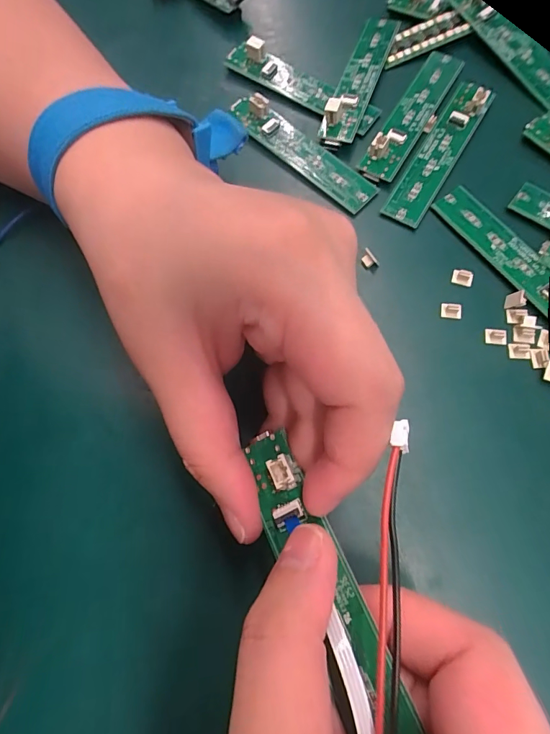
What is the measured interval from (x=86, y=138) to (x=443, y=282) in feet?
0.459

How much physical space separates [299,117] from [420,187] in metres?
0.069

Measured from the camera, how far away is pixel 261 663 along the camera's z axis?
0.086 metres

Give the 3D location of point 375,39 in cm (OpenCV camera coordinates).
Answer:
(5.0, -16.2, 20.6)

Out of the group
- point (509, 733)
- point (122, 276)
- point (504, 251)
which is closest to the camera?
point (509, 733)

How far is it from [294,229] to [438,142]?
0.142 meters

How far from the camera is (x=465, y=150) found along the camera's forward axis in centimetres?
19.0

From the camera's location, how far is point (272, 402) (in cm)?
12.5

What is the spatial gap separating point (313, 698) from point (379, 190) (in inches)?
7.22

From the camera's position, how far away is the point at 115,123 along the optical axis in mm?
128

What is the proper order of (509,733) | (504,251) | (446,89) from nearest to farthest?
(509,733), (504,251), (446,89)

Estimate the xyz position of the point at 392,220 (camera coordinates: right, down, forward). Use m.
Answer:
(0.052, -0.064, 0.184)

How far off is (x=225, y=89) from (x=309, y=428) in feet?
0.629

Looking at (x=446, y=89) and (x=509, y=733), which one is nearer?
(x=509, y=733)

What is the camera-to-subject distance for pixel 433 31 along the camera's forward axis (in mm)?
207

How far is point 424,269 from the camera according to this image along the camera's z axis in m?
0.178

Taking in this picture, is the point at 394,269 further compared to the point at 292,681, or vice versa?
the point at 394,269

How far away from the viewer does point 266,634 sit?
90mm

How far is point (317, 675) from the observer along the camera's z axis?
0.281ft

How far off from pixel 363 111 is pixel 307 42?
0.060 m

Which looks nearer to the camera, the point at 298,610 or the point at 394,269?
the point at 298,610

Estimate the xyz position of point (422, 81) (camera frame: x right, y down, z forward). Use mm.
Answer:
(71, -137, 201)

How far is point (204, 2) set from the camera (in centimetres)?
22.3
